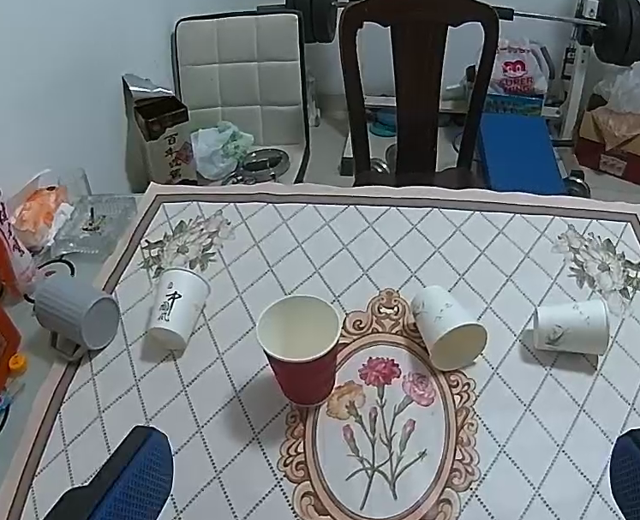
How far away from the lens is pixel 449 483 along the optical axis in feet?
1.669

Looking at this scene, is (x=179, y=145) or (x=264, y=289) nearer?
(x=264, y=289)

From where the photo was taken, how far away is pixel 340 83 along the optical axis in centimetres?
252.8

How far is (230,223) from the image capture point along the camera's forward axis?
860mm

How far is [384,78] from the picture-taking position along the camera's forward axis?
2506mm

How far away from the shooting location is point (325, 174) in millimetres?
2263

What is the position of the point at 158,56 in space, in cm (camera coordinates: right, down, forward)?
(-49.5, -60.1, 144.9)

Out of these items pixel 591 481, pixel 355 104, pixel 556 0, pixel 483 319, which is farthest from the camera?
pixel 556 0

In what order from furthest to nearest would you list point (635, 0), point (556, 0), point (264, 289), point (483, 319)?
1. point (556, 0)
2. point (635, 0)
3. point (264, 289)
4. point (483, 319)

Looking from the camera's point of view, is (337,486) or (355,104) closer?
(337,486)

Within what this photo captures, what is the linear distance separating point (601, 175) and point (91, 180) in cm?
210.5

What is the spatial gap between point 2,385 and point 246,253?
42.1cm

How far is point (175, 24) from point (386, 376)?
1.364 meters

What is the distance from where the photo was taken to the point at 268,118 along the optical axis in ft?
5.247

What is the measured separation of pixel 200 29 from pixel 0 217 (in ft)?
3.356

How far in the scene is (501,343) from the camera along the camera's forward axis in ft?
2.093

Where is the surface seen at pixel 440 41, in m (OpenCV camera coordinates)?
(0.309, -0.590, 1.310)

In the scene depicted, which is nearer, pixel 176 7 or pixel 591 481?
pixel 591 481

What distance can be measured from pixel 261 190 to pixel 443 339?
467 millimetres

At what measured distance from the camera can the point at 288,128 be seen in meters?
1.609

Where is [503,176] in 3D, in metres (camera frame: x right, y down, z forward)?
(0.649, -0.306, 1.798)

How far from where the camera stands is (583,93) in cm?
213.3

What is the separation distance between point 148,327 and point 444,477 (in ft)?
1.309
